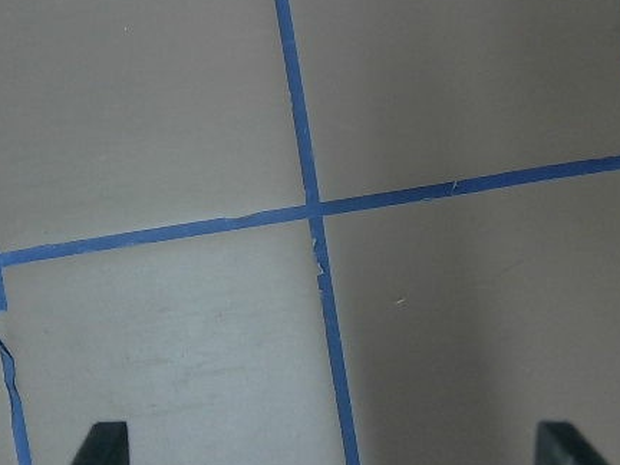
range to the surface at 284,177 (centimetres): 48
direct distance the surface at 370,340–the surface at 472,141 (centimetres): 16
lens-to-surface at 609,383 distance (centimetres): 49
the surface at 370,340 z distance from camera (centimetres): 49
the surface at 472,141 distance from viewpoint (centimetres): 47
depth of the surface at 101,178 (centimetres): 48
